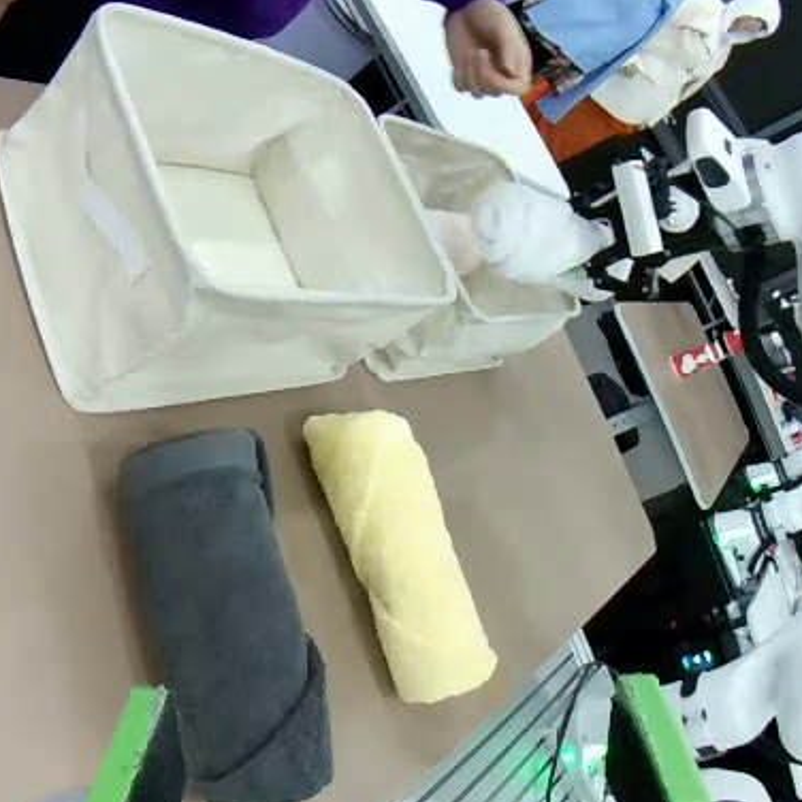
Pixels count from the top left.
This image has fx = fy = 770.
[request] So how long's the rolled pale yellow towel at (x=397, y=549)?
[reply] At full length, the rolled pale yellow towel at (x=397, y=549) measures close to 216 millimetres.
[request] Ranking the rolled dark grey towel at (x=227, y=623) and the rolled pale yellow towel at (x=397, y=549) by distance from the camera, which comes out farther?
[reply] Of the rolled dark grey towel at (x=227, y=623) and the rolled pale yellow towel at (x=397, y=549), the more distant from the viewpoint is the rolled pale yellow towel.
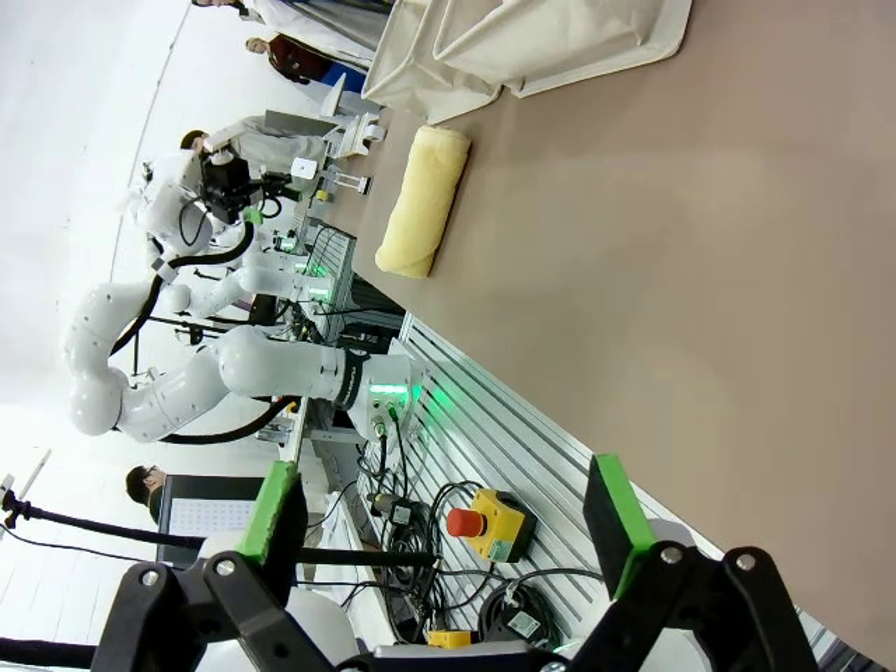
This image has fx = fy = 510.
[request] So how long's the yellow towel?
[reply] At full length, the yellow towel measures close to 208 millimetres.
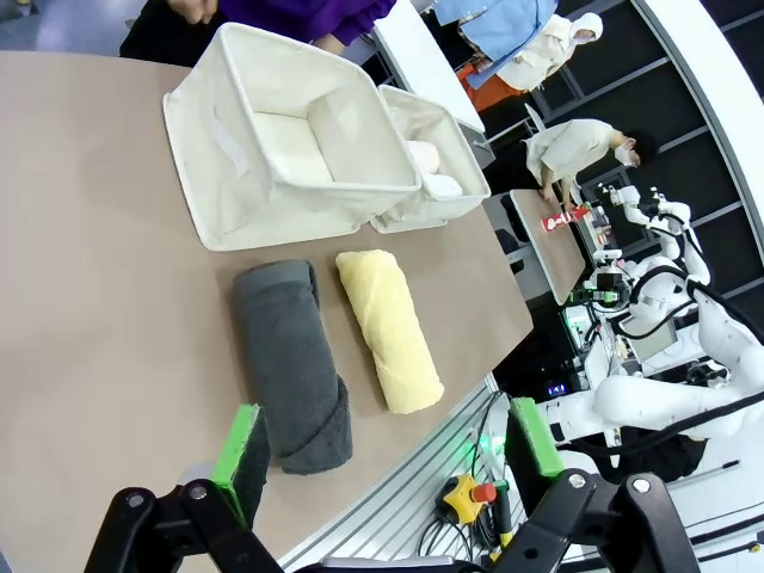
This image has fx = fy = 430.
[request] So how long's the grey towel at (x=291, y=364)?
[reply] At full length, the grey towel at (x=291, y=364) measures close to 202 millimetres.
